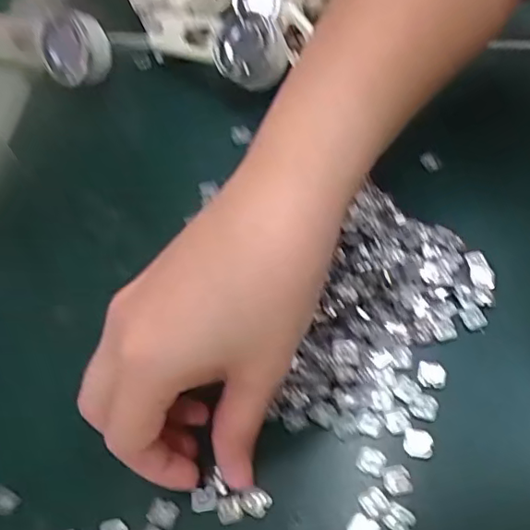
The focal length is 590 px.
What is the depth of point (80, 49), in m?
0.35
